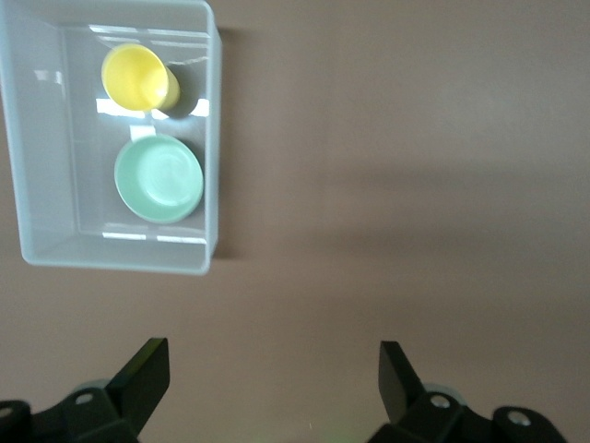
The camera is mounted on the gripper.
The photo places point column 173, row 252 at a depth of 51.3 cm.
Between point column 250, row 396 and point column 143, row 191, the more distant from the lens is point column 250, row 396.
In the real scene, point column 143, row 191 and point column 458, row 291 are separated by 52.0 cm, point to point.
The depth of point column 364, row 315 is 59.0 cm.
